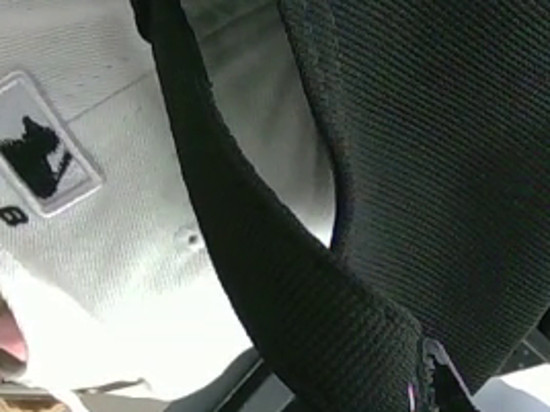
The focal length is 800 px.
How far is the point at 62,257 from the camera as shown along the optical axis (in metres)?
0.195

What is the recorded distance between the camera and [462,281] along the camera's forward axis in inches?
6.18

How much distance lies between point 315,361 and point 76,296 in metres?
0.112

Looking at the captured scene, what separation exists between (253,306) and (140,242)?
0.091 m

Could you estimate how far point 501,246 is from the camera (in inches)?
6.27

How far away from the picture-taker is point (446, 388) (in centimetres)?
11.1

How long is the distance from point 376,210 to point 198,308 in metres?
0.079

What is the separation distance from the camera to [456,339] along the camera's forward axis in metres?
0.154

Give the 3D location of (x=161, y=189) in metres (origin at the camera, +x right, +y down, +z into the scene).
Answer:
(-0.026, -0.004, 0.190)

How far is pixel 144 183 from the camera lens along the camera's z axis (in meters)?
0.189

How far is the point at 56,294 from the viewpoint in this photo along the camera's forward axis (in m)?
0.202

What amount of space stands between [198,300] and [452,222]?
0.080 meters

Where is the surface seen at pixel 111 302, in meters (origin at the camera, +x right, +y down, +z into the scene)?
(-0.040, 0.024, 0.203)

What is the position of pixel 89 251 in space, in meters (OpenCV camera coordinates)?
(-0.043, 0.011, 0.194)

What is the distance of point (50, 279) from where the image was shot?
7.83 inches

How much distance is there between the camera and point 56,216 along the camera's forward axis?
190 millimetres
